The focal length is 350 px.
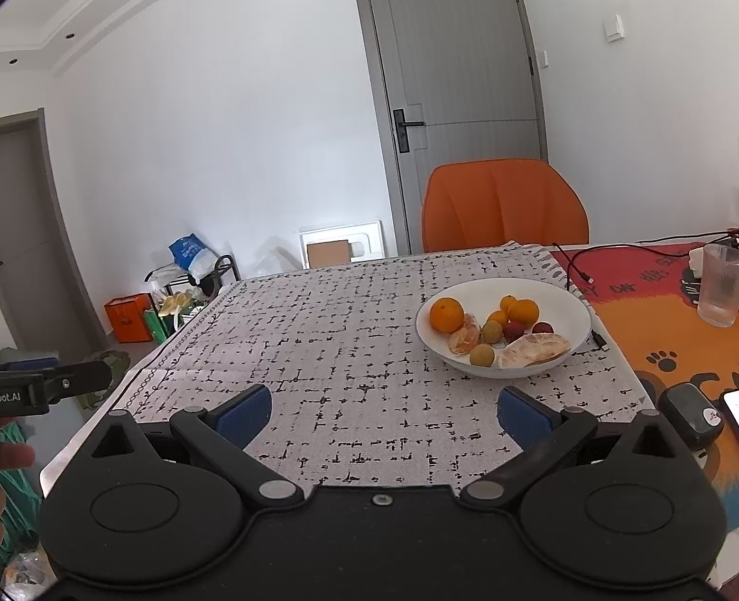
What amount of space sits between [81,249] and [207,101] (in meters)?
1.558

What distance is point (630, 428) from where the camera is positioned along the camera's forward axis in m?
0.066

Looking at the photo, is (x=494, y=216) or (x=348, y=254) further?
(x=348, y=254)

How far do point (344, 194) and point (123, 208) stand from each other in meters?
1.624

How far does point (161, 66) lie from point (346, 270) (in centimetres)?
208.9

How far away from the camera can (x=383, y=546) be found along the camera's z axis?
4.4 centimetres

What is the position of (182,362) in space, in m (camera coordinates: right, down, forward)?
(-0.284, 0.094, 0.480)

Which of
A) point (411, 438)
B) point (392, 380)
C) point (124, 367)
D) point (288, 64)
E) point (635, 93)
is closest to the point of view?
point (411, 438)

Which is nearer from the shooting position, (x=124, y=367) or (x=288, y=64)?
(x=288, y=64)

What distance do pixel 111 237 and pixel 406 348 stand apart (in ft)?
8.732

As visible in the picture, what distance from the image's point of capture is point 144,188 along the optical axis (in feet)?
6.397

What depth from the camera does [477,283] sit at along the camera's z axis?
1.555 feet

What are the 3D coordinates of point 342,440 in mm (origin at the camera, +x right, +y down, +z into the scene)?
(-26, 129, 309)

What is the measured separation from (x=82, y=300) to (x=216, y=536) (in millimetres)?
3047

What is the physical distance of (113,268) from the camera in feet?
7.325

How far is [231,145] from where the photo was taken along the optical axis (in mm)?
1806

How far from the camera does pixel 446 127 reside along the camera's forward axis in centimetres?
165.6

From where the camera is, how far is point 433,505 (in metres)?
0.053

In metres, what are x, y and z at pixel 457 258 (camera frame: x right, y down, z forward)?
(0.171, -0.083, 0.672)

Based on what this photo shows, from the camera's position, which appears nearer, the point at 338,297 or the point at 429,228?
the point at 338,297

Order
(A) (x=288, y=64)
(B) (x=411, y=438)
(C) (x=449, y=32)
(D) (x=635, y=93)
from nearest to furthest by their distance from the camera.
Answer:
(B) (x=411, y=438) < (D) (x=635, y=93) < (C) (x=449, y=32) < (A) (x=288, y=64)

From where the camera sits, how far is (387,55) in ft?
4.968

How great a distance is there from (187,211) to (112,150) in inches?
32.27
